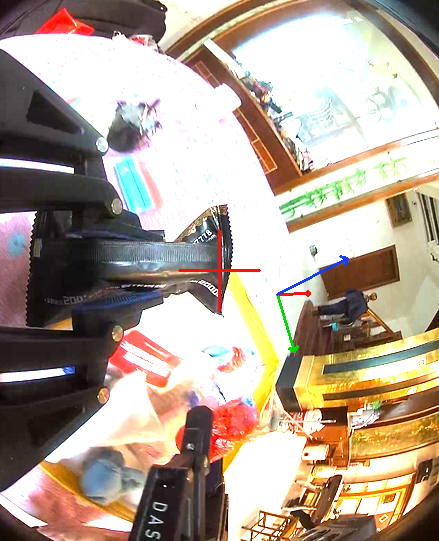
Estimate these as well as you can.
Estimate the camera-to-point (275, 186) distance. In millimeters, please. 1145 mm
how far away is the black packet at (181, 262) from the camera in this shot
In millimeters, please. 103 mm
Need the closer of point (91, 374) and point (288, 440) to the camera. Point (91, 374)
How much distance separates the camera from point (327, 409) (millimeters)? 1594 mm
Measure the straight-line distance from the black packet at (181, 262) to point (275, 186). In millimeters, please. 1223 mm
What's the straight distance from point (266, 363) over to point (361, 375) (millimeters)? 1797 mm
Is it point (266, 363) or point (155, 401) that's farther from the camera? Point (266, 363)
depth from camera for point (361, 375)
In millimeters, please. 1325 mm
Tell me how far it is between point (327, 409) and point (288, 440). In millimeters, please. 704 mm
